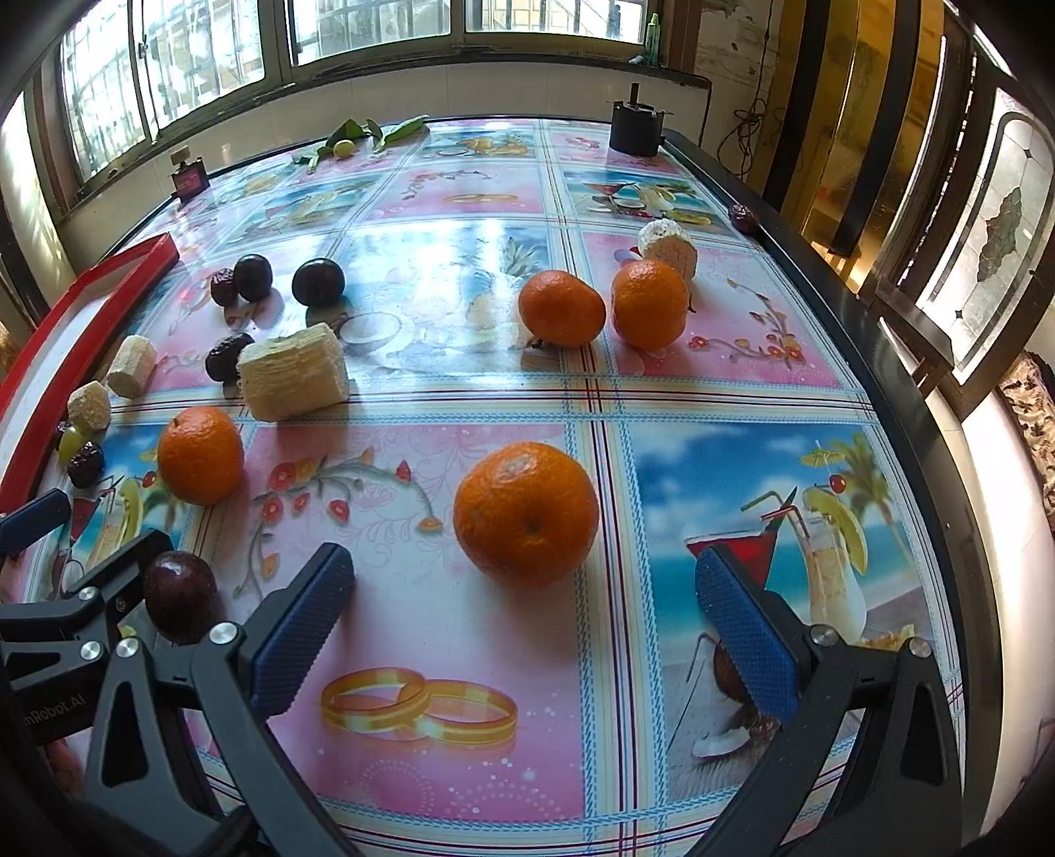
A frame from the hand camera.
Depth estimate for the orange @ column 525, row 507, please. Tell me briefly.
Somewhere near 9.0 centimeters.
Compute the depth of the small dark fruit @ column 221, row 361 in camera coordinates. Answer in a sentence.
I'd say 14.1 centimeters.
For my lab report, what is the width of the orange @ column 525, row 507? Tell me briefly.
Just about 3.5 centimeters.
